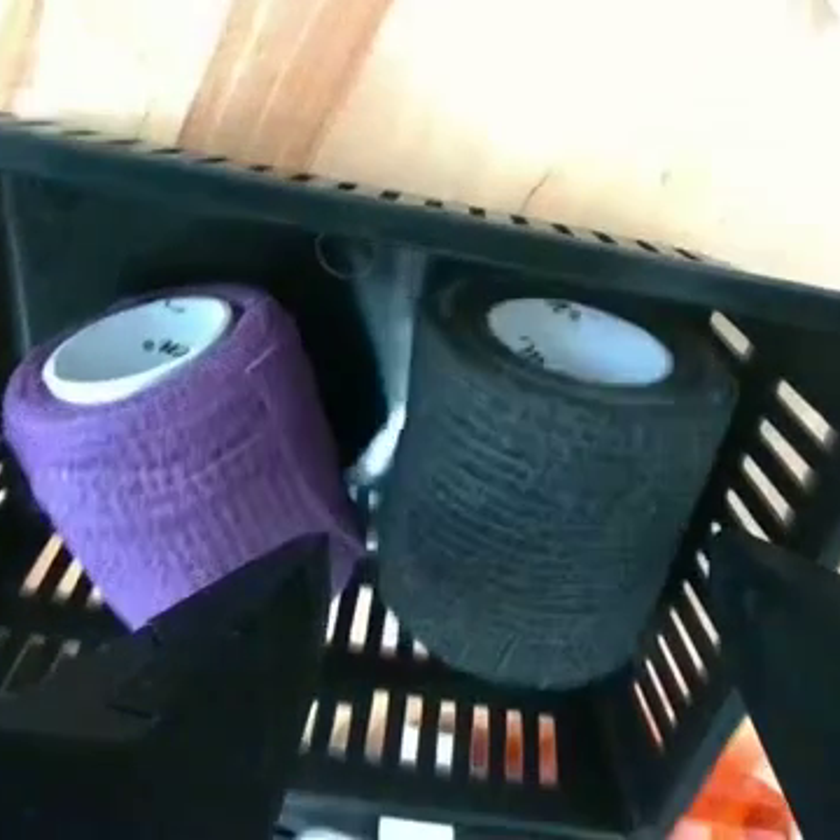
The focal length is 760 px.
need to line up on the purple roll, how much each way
0.05 m left; 0.01 m up.
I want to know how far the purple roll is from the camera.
0.11 m.
